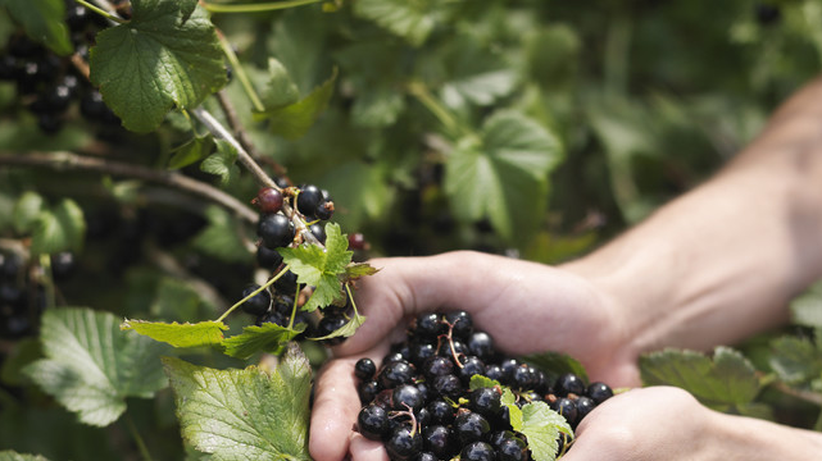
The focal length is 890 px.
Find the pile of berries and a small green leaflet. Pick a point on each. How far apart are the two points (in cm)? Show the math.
Pile of berries: at (455, 411), depth ≈ 41.0 cm
Small green leaflet: at (241, 423), depth ≈ 39.0 cm
Gap across the image ≈ 9.5 cm
Depth gap = 41.0 - 39.0 = 2.0 cm
Straight-line distance = sqrt(gap across the image^2 + depth gap^2) = sqrt(9.5^2 + 2.0^2) = 9.7 cm
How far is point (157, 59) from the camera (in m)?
0.392
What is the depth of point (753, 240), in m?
0.607
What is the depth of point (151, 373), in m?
0.454
